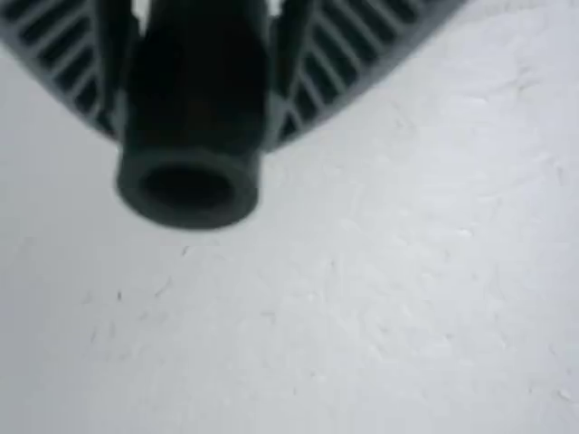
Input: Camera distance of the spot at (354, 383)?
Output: About 24.6 centimetres.
